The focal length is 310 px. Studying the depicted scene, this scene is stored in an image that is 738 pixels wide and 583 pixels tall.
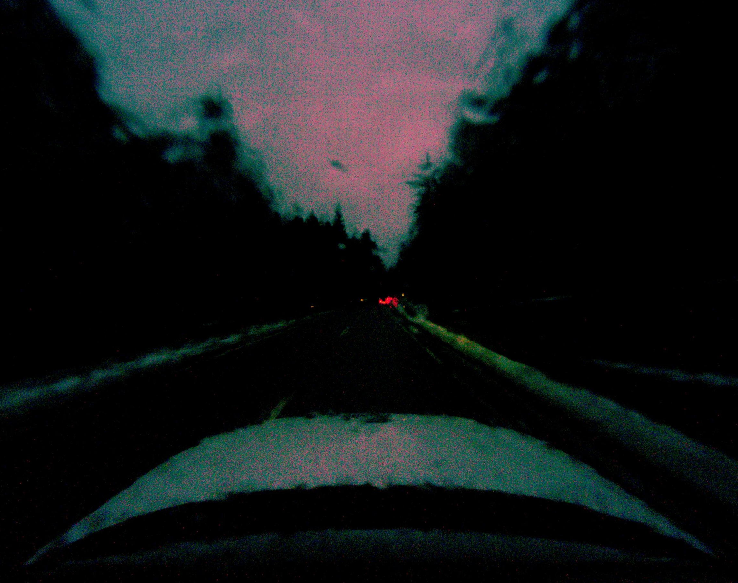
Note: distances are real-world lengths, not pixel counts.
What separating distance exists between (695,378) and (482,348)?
204 inches

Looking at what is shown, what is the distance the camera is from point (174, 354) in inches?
411

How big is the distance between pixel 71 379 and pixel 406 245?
61.3 m

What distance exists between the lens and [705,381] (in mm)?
2892

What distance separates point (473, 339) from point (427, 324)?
6.53 metres

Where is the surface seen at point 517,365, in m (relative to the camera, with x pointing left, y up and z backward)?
(-2.82, -1.38, -6.00)

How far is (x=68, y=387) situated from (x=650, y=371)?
948 cm

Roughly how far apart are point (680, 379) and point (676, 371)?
0.32ft

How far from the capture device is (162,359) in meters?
8.83

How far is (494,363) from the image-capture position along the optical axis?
256 inches

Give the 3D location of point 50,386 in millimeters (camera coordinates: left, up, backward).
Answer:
(6783, -1977, -6477)

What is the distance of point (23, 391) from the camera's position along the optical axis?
5999 mm

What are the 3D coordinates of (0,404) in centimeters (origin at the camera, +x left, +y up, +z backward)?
(636, -191, -523)

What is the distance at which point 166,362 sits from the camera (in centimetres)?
805

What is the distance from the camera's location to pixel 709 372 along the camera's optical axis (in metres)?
3.02

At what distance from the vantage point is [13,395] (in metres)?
5.61

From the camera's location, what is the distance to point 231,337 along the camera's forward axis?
1432 cm
